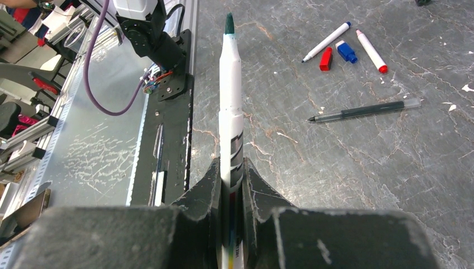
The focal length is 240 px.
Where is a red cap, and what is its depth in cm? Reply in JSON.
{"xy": [325, 59], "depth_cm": 33.0}
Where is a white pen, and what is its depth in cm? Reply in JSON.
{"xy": [230, 95], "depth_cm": 9.2}
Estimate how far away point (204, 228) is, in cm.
6.1
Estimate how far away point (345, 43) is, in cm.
32.6
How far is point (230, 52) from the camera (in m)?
0.09
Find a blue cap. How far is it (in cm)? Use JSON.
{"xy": [347, 52], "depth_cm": 31.8}
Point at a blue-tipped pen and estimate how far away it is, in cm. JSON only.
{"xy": [327, 42], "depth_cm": 35.0}
